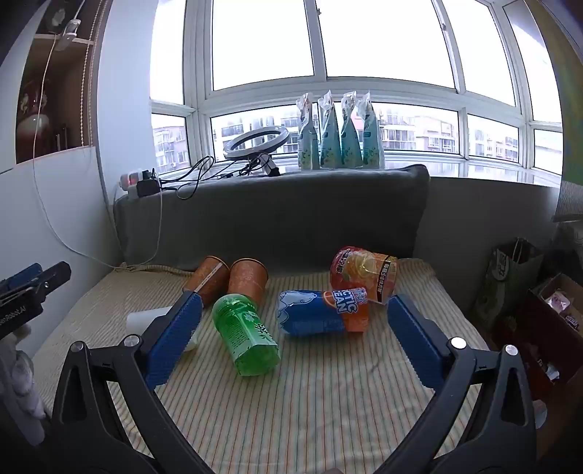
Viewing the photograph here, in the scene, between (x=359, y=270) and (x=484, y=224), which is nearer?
(x=359, y=270)

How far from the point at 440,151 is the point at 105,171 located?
1.618 metres

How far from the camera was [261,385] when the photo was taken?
22.3 centimetres

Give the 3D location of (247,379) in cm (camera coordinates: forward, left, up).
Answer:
(23.2, 5.7, -18.6)

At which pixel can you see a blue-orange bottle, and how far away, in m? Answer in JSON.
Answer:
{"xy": [321, 315], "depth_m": 0.274}

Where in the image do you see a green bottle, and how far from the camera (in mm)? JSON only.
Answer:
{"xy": [248, 335], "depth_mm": 234}

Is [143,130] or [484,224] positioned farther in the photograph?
[143,130]

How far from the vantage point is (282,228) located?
48.0 centimetres

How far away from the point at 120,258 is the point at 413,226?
33.44 inches

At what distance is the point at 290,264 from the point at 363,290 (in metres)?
0.238

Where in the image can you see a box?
(547, 314)

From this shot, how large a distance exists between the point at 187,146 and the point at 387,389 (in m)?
1.337

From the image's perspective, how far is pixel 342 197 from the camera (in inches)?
17.67

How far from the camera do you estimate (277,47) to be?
36.96 inches

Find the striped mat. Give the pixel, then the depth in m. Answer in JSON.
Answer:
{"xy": [310, 401], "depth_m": 0.197}

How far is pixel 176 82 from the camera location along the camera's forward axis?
36.29 inches

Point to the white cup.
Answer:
(146, 319)

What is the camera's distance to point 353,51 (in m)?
0.925

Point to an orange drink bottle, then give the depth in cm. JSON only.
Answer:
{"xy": [364, 274], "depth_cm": 31.6}

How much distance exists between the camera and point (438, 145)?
1.072 metres

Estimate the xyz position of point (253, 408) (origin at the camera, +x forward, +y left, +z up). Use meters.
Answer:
(0.191, 0.044, -0.200)

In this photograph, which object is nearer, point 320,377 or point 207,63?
point 320,377

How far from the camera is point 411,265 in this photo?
40.6cm
